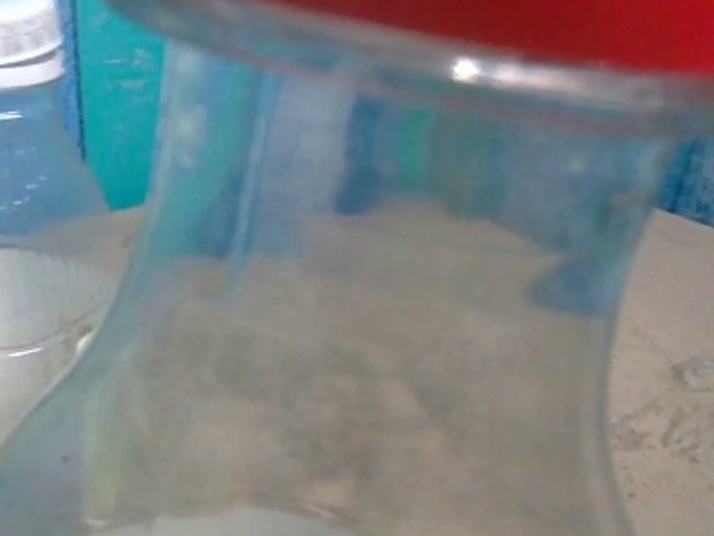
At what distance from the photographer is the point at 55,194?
0.647ft

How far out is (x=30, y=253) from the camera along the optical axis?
0.638ft

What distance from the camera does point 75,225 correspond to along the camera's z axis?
0.671 ft

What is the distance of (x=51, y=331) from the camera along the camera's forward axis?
0.654ft

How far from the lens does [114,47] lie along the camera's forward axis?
0.540 meters

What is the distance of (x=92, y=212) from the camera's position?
211mm

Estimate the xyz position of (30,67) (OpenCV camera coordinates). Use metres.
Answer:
(-0.078, -0.048, 0.177)

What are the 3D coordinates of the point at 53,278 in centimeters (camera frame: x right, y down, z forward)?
(-8.2, 0.3, 20.0)

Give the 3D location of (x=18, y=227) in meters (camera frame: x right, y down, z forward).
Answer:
(-0.088, -0.011, 0.192)

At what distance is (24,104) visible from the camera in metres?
0.180

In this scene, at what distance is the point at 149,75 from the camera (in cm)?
57.0

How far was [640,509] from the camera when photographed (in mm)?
348
